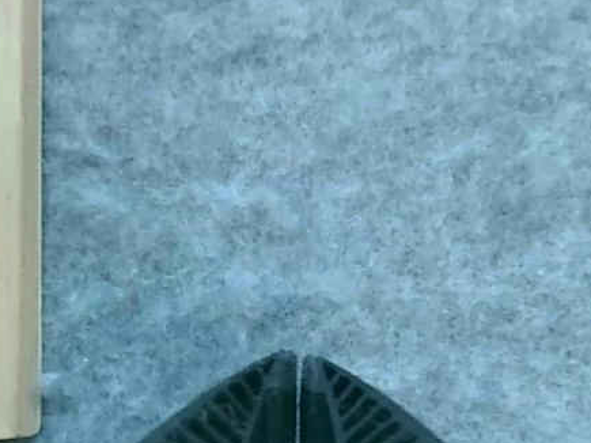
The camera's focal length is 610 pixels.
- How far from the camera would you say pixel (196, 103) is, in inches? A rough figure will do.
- I'd estimate 6 in.
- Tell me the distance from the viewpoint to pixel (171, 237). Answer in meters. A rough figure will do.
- Around 0.15 m.
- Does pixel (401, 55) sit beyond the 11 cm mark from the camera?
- yep
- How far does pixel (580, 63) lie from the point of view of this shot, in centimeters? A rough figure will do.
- Estimated at 14 cm.
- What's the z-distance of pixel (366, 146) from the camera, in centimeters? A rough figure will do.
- It's roughly 15 cm from the lens.
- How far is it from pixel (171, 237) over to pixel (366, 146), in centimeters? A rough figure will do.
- It's about 5 cm.
